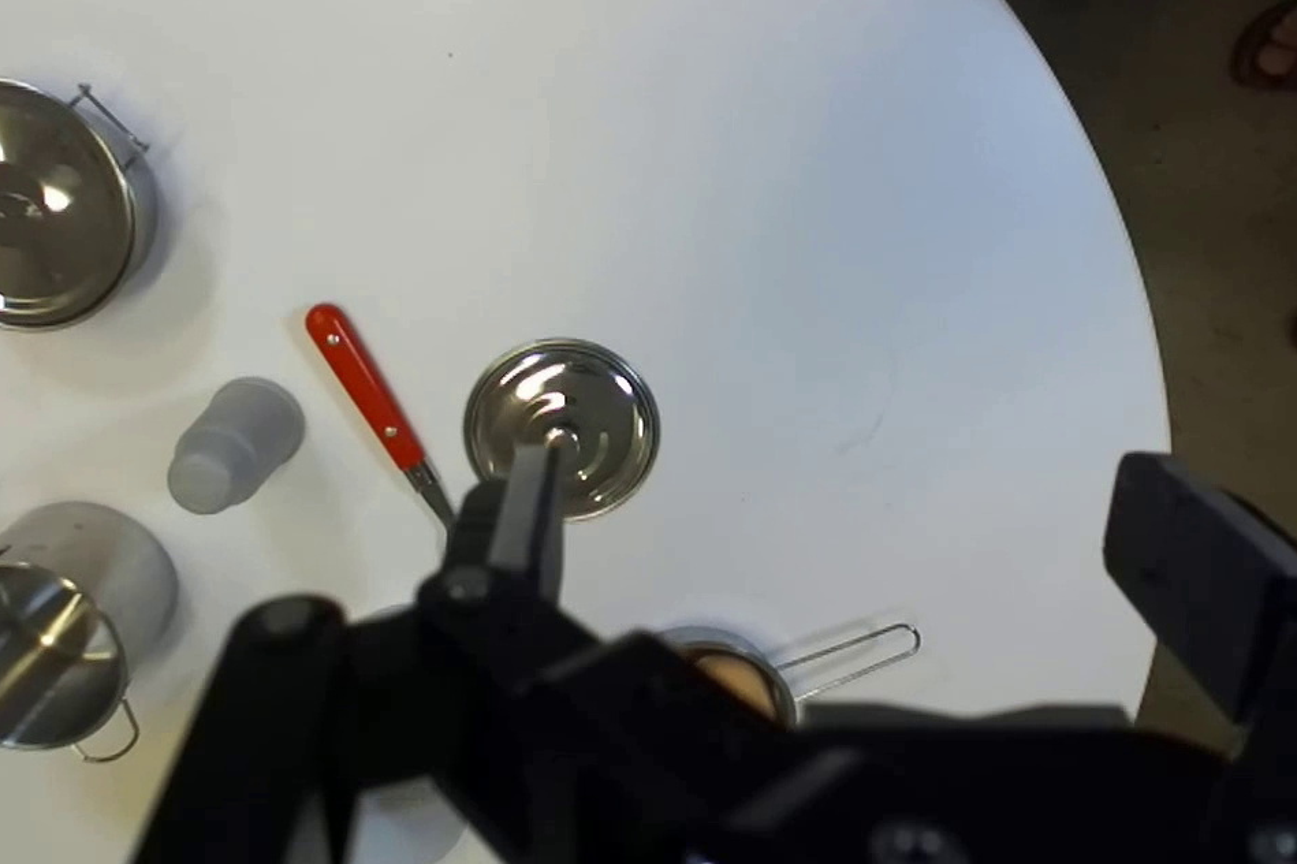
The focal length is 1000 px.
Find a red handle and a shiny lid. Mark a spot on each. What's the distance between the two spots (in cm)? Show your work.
Red handle: pixel (330, 326), depth ~ 46.3 cm
Shiny lid: pixel (561, 394), depth ~ 47.2 cm
Offset across the image ~ 11.0 cm
Depth offset = 47.2 - 46.3 = 0.9 cm
Straight-line distance = sqrt(offset across the image**2 + depth offset**2) = sqrt(11.0**2 + 0.9**2) = 11.0 cm
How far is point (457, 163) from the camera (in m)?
0.448
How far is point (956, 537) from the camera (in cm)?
50.7
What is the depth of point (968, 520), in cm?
50.3
